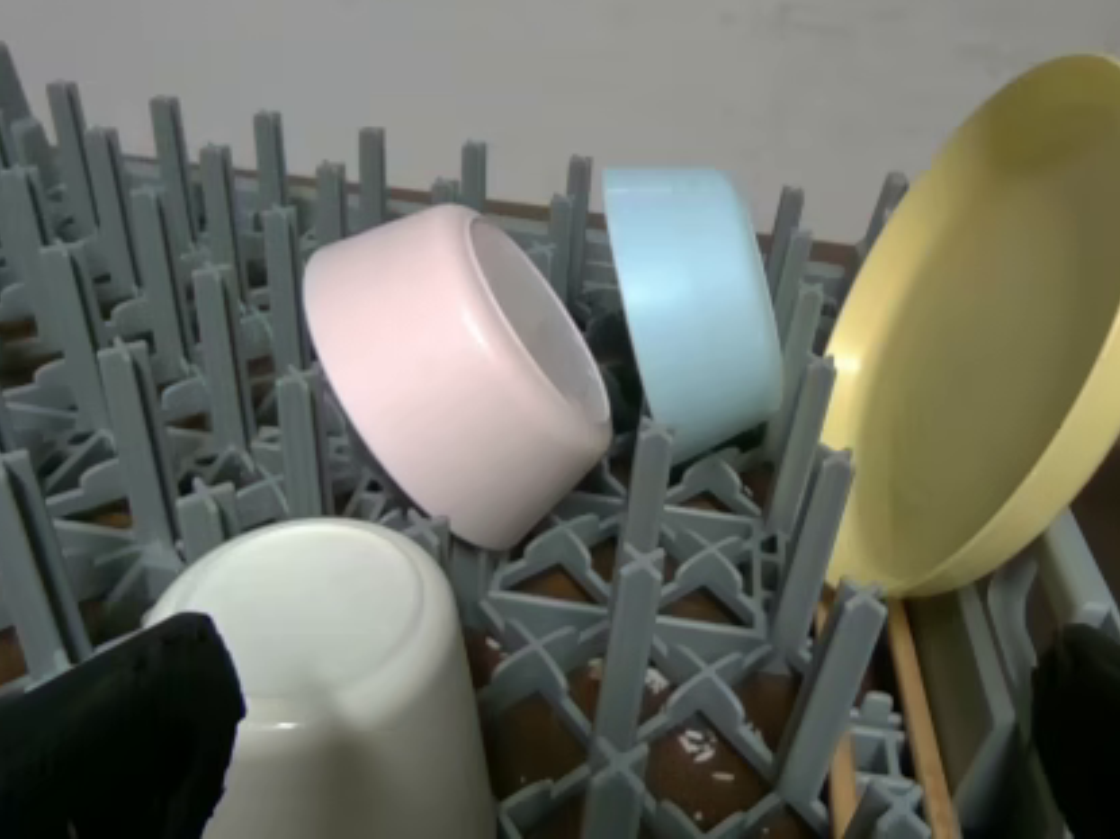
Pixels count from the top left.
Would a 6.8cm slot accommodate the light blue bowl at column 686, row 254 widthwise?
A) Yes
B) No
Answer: A) Yes
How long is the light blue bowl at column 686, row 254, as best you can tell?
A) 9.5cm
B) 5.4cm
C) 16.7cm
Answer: A) 9.5cm
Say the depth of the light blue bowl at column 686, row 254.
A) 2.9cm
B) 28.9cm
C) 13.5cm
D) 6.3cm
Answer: B) 28.9cm
